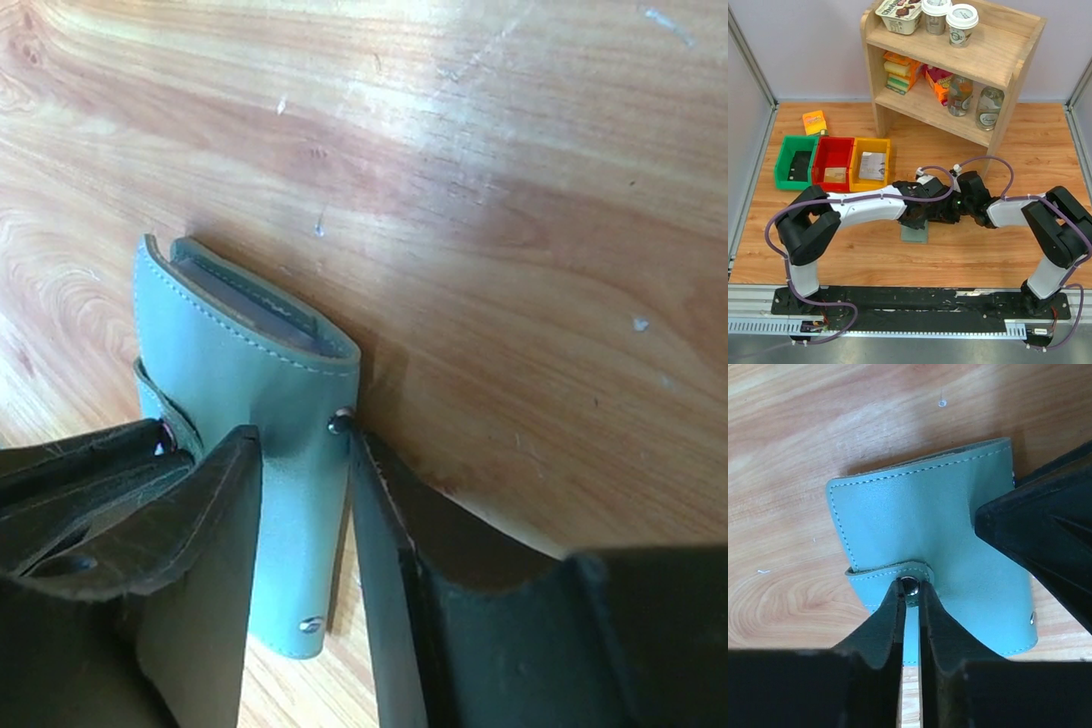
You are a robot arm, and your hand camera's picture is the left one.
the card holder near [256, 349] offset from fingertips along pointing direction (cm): 1.0
